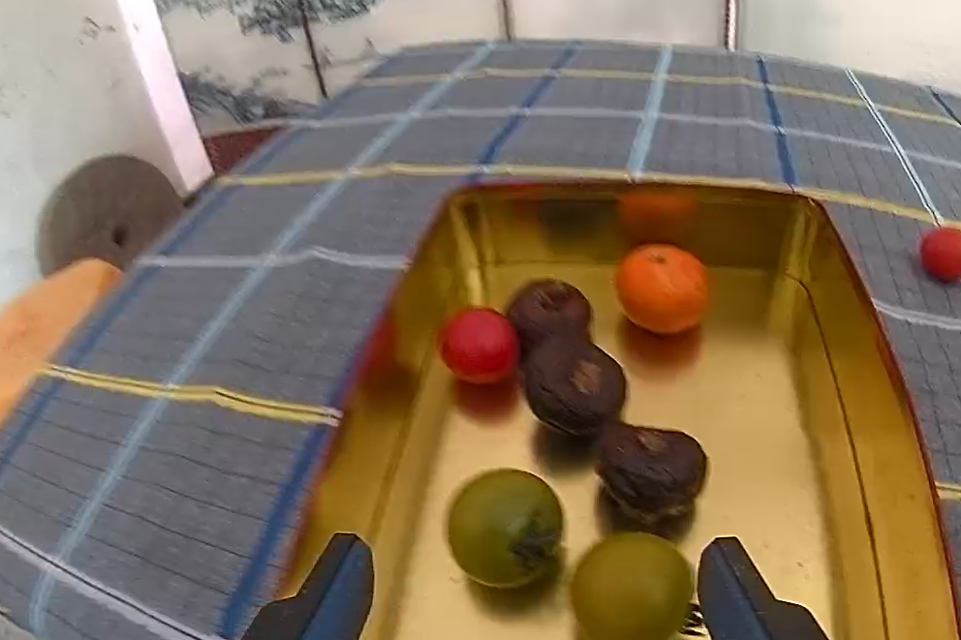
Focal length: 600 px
<question>Hey, how would you shift the gold-lined red tin at (909,428) so it ends up where the orange fruit at (662,286) is? Use the camera's left/right, up/down and forward/back.
Options: left by 0.06 meters, up by 0.05 meters, forward by 0.08 meters | left by 0.06 meters, down by 0.05 meters, forward by 0.08 meters | right by 0.06 meters, up by 0.05 meters, forward by 0.08 meters | right by 0.06 meters, down by 0.05 meters, forward by 0.08 meters</question>
<answer>left by 0.06 meters, up by 0.05 meters, forward by 0.08 meters</answer>
<question>To end up at the red fruit at (477,345), should the orange fruit at (662,286) be nudged left or right?
Options: right | left</question>
<answer>left</answer>
<question>In the image, going from the green fruit at (632,594) to the red fruit at (477,345), is the direction up or down?
Options: down | up</question>
<answer>up</answer>
<question>would the green fruit at (632,594) travel farther from the camera or closer to it on its way to the orange fruit at (662,286)?
Options: closer | farther</question>
<answer>farther</answer>
<question>To place the green fruit at (632,594) at the red fruit at (477,345), which direction across the image would it travel, left or right?
Options: left | right</question>
<answer>left</answer>
<question>In terms of distance from the camera, is the red fruit at (477,345) closer or farther than the green fruit at (632,594)?
Options: closer | farther</question>
<answer>farther</answer>
